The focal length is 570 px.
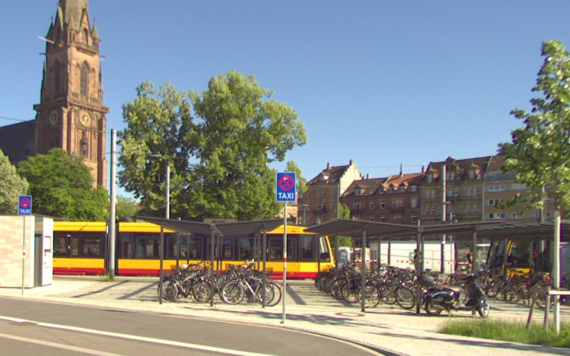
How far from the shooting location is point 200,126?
68904mm

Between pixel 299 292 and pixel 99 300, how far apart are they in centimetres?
852

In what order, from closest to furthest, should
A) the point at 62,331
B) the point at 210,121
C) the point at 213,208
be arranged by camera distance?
the point at 62,331 < the point at 213,208 < the point at 210,121

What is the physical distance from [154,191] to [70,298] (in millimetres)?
47739

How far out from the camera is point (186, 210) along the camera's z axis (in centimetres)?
6327

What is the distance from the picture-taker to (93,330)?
35.0 feet

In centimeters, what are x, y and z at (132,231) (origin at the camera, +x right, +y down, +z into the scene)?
(-882, 297, 3216)

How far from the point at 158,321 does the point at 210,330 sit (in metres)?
1.80

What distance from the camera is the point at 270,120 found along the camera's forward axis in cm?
6391

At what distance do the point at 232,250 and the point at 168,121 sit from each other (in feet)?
122

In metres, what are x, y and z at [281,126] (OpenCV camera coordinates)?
(-0.58, -5.17, 61.04)

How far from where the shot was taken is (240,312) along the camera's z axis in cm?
1508

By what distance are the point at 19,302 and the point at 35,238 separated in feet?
21.9

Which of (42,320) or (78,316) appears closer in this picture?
(42,320)

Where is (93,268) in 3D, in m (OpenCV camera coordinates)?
(-11.03, 5.00, 31.60)

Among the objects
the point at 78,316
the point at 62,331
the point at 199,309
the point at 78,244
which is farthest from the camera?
the point at 78,244

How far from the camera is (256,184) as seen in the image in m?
60.0

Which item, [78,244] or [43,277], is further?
[78,244]

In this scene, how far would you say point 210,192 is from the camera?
2384 inches

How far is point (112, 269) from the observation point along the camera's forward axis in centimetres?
2551

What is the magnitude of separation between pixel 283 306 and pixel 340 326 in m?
5.02

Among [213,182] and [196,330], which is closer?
[196,330]

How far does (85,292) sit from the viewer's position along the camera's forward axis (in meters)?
21.5
